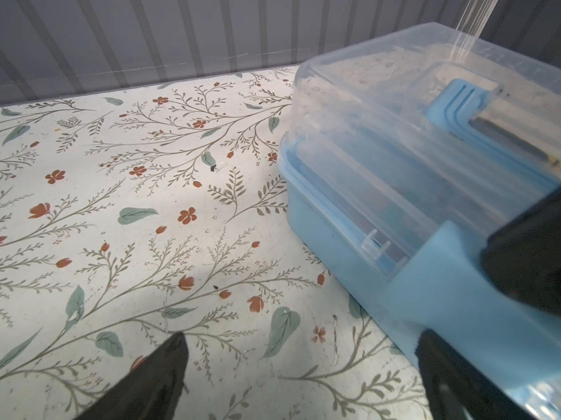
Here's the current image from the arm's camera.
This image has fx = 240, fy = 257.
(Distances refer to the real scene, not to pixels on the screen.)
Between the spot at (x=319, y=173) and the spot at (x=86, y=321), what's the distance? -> ~183 millimetres
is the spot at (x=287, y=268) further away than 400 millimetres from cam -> Nope
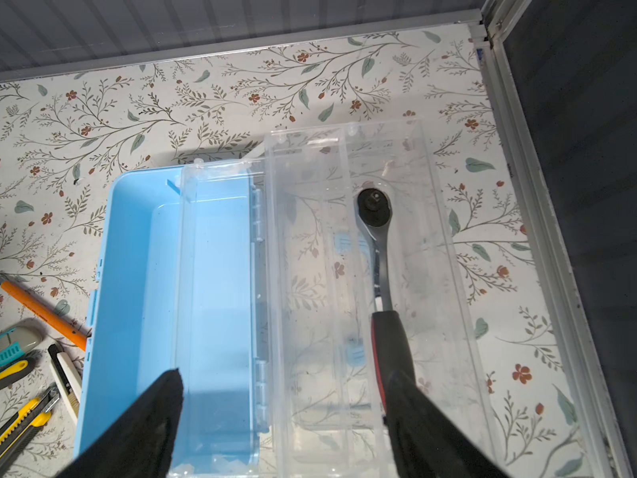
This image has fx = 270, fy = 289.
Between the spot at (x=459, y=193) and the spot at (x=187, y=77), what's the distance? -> ~406 millimetres
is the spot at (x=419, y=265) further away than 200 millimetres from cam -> Yep
